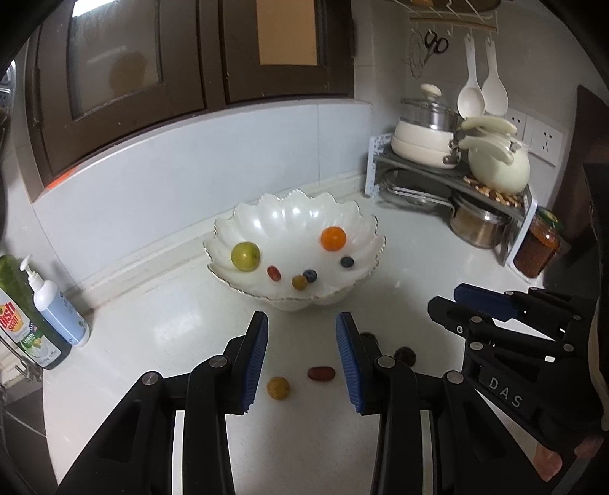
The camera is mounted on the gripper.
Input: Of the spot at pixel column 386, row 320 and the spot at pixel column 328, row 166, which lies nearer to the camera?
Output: The spot at pixel column 386, row 320.
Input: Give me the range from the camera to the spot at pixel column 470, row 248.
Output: Roughly 0.421 m.
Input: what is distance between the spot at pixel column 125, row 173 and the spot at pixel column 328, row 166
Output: Roughly 0.438 m.
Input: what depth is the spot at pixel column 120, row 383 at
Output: Roughly 0.226 m.
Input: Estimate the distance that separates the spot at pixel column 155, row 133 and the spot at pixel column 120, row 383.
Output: Roughly 0.398 m.
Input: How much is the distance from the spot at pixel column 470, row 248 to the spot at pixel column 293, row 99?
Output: Roughly 0.519 m.
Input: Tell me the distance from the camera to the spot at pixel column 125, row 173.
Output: Roughly 0.281 m.
